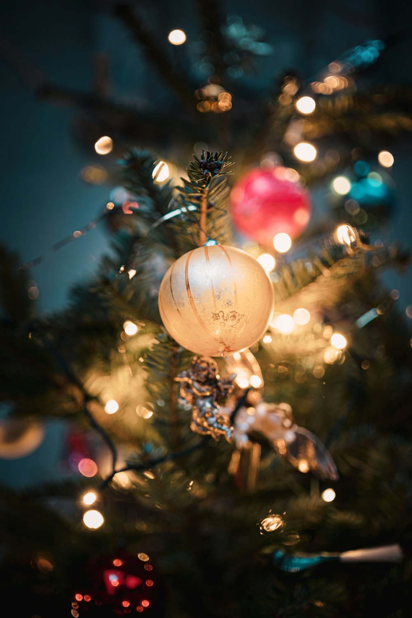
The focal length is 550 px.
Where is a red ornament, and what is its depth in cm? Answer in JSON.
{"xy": [270, 204], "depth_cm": 44.5}
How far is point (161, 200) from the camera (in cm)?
32.5
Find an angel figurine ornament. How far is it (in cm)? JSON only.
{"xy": [206, 396], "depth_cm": 29.5}
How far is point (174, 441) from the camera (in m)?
0.329
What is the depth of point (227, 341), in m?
0.275
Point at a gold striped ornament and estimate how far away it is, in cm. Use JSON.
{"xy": [215, 300], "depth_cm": 26.4}
